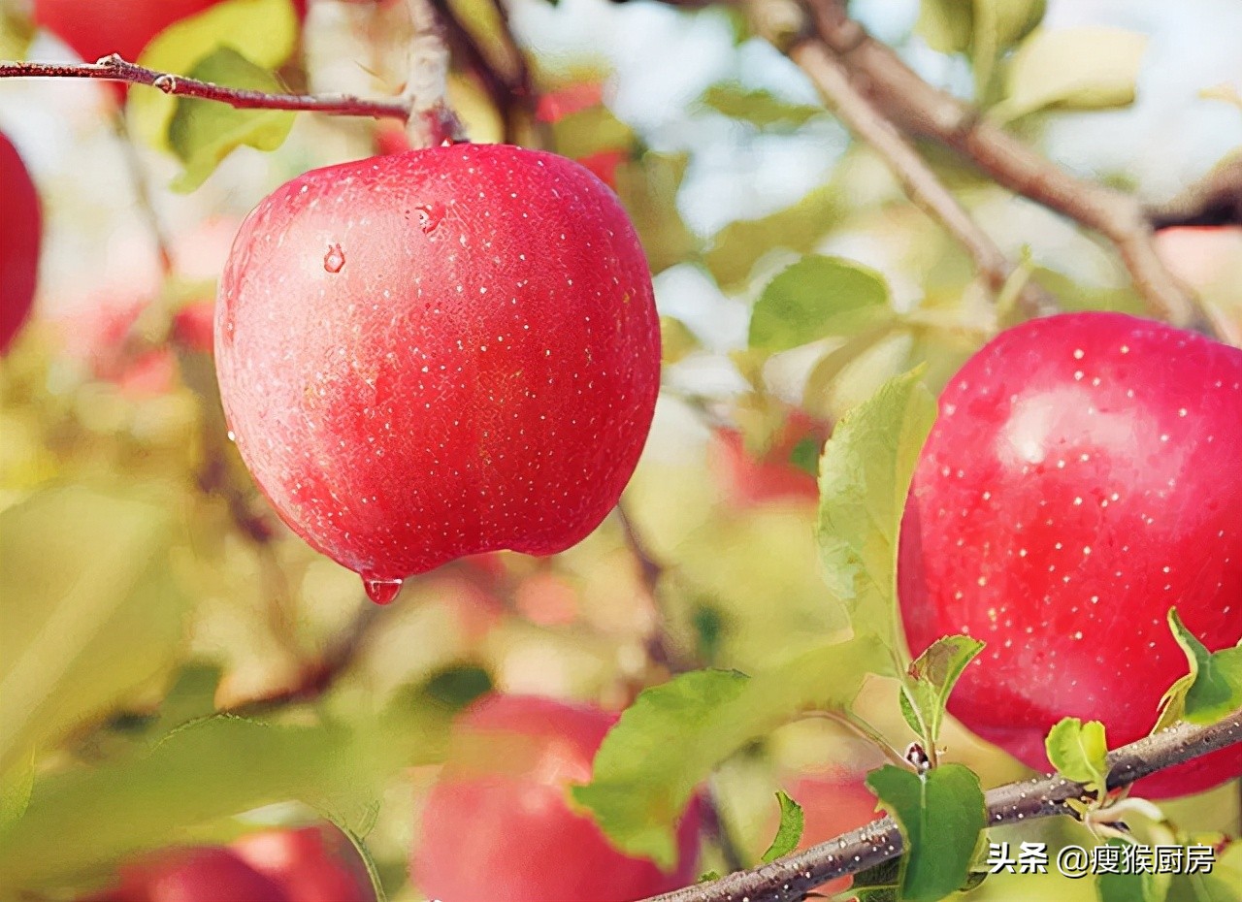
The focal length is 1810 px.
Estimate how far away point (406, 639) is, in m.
0.640
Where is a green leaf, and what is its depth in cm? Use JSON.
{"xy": [706, 736], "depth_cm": 33.0}
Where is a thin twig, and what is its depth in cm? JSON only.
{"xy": [912, 172], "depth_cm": 44.1}
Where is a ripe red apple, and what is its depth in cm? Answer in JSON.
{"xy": [440, 356], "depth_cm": 33.3}
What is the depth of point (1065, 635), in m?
0.367
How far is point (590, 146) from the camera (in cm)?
55.6
